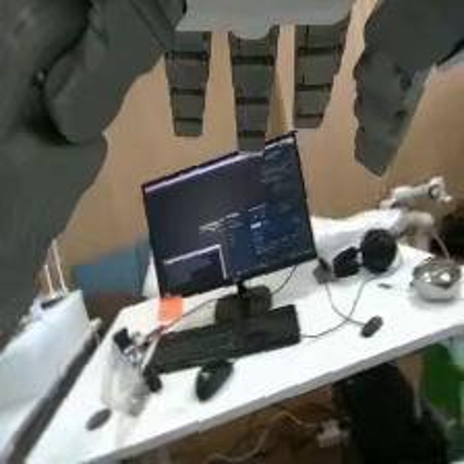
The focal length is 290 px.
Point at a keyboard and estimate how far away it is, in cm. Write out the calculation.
Pixel: (278, 328)
Opposite edges: (152, 356), (296, 324)
Size in the image = √((296 - 152)² + (356 - 324)²) = 148 px
Actual size ≈ 41.8 cm
Distance from the camera = focal length · actual size / size in the image = 290 · 41.8 / 148 = 81.9 cm
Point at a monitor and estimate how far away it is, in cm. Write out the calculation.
Pixel: (235, 218)
Opposite edges: (152, 244), (305, 195)
Size in the image = √((305 - 152)² + (244 - 195)²) = 161 px
Actual size ≈ 52.9 cm
Distance from the camera = focal length · actual size / size in the image = 290 · 52.9 / 161 = 95.3 cm
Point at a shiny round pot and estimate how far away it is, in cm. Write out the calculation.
Pixel: (436, 278)
Opposite edges: (437, 257), (437, 299)
Size in the image = 299 - 257 = 42 px
Actual size ≈ 10.5 cm
Distance from the camera = focal length · actual size / size in the image = 290 · 10.5 / 42 = 72.5 cm
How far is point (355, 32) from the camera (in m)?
2.44
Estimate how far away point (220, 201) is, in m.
0.95
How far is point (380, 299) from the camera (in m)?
0.79
